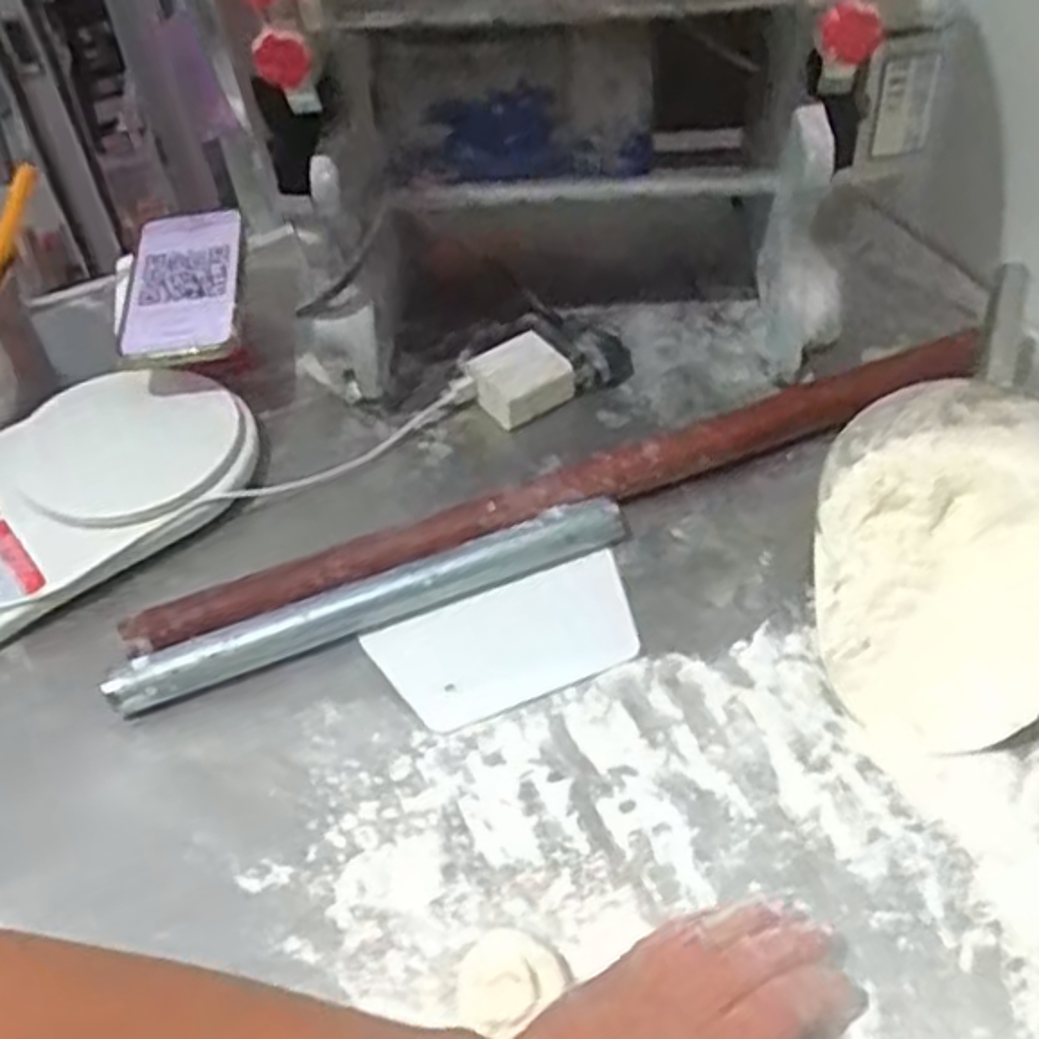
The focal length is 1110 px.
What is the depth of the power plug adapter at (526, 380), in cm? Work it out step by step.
Endpoints: (478, 404), (568, 360)
Real span ≈ 6.7 cm
Span in the image = sqrt((568 - 478)^2 + (404 - 360)^2) = 100 px
Depth = focal length * real span / span in the image = 1110 * 6.7 / 100 = 74.4 cm
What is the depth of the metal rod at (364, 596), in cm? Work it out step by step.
Endpoints: (104, 697), (620, 515)
Real span ≈ 30.4 cm
Span in the image = sqrt((620 - 104)^2 + (697 - 515)^2) = 547 px
Depth = focal length * real span / span in the image = 1110 * 30.4 / 547 = 61.7 cm
